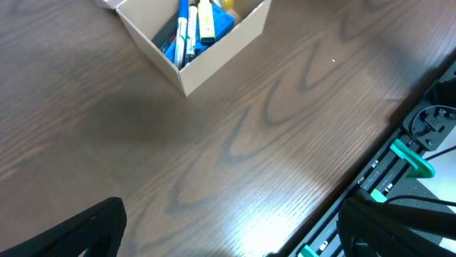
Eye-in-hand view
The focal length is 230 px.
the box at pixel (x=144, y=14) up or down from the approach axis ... up
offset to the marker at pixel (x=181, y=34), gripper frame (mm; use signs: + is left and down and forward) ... (+81, -43, +346)
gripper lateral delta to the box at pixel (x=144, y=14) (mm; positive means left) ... +139
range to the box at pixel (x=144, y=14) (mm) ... 376
